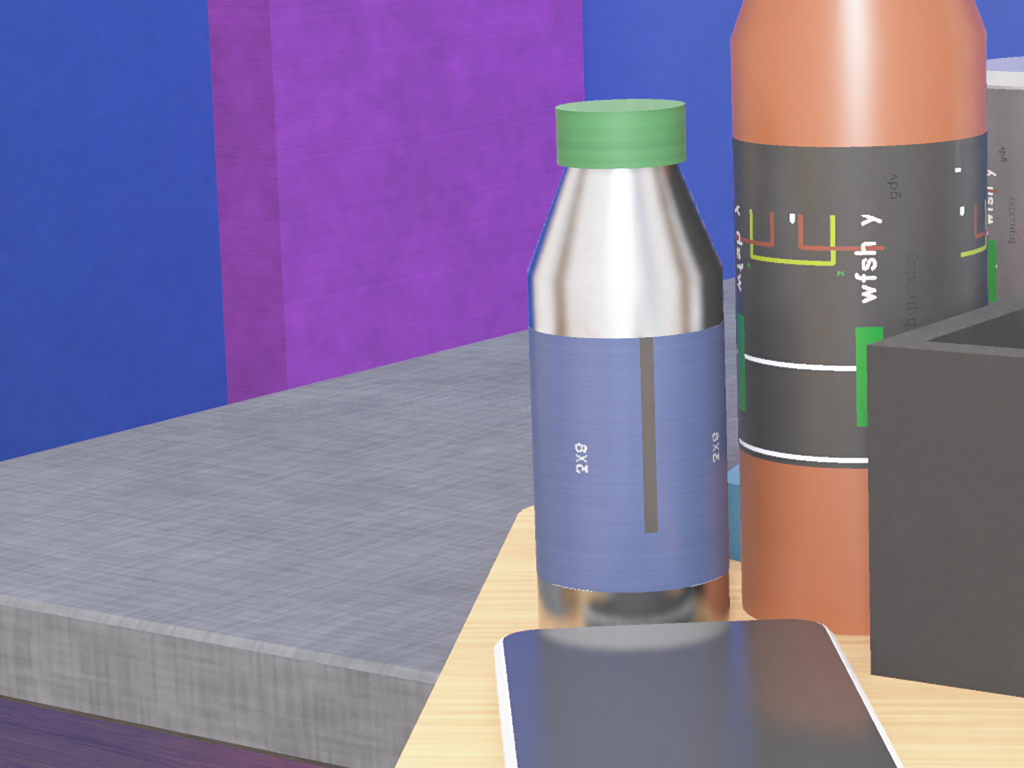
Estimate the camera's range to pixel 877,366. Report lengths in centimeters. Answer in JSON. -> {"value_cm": 67.5}
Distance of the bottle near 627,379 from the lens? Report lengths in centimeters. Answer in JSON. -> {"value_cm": 70.0}
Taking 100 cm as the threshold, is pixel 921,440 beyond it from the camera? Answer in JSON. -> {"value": false}
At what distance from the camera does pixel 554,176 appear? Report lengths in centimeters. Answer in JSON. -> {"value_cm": 334.9}
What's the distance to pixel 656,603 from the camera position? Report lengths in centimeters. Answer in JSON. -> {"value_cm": 71.0}
